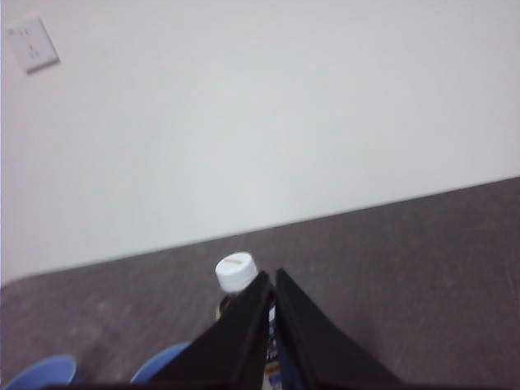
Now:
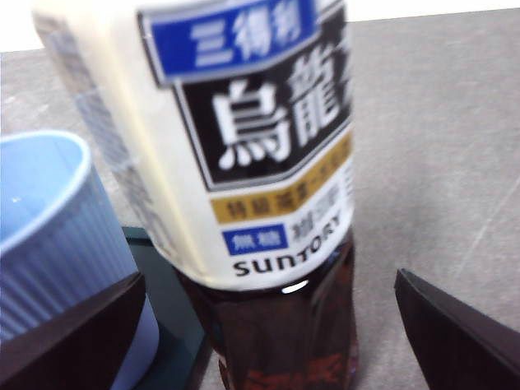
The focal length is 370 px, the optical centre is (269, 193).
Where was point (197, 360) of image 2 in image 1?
out of view
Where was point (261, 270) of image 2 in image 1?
out of view
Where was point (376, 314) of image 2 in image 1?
out of view
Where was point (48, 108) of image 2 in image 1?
[131, 309]
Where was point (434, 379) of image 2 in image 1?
on the gripper
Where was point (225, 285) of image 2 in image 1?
out of view
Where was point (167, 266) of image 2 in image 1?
out of view
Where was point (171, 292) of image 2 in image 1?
out of view
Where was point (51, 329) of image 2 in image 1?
on the gripper
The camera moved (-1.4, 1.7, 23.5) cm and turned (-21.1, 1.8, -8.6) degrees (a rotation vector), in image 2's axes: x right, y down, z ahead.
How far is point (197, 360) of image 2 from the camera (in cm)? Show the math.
Same point in image 1: out of view, so can't triangulate
Depth by eye ≈ 18.2 cm
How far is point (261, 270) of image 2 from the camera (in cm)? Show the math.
Same point in image 1: out of view, so can't triangulate
Depth by eye ≈ 9.0 cm
